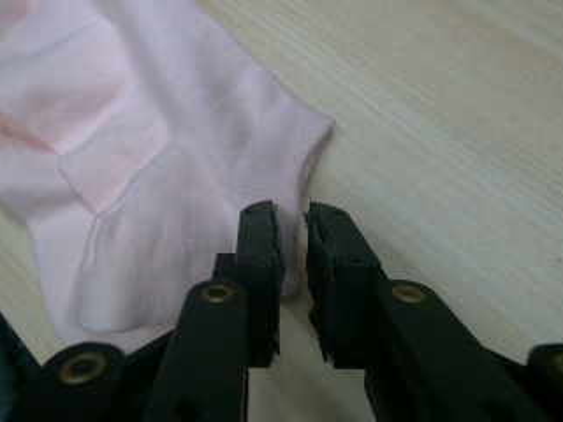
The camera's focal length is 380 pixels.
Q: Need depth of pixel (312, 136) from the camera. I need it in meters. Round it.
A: Depth: 0.13 meters.
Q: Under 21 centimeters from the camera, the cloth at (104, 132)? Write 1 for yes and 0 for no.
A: 1
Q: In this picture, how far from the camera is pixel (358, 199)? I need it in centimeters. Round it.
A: That's 13 centimeters.
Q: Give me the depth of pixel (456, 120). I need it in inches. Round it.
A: It's 5 inches away.
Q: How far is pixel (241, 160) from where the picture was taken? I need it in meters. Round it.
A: It's about 0.12 meters away.
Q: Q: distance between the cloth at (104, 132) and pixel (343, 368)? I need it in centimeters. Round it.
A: Roughly 11 centimeters.
